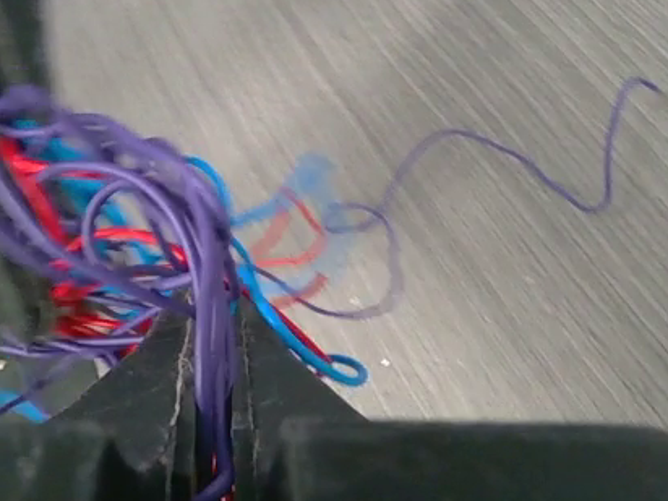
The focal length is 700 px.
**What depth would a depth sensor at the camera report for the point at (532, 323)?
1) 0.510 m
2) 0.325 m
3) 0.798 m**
2)

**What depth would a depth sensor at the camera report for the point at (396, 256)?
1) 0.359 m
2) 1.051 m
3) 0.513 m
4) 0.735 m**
1)

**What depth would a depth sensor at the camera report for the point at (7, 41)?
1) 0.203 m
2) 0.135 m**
2)

